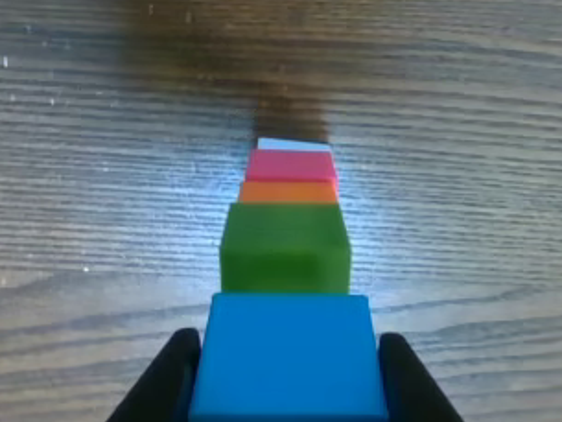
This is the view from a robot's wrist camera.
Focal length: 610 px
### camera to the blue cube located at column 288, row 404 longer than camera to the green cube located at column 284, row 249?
no

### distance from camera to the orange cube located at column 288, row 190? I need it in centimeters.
Roughly 15.7 centimeters.

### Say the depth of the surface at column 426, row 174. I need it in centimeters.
It's about 22.1 centimeters away.

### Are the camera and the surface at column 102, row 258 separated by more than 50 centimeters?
no

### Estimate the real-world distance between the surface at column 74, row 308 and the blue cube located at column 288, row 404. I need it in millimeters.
Straight line: 176 millimeters.

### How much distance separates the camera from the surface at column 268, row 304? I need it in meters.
I'd estimate 0.101 meters.

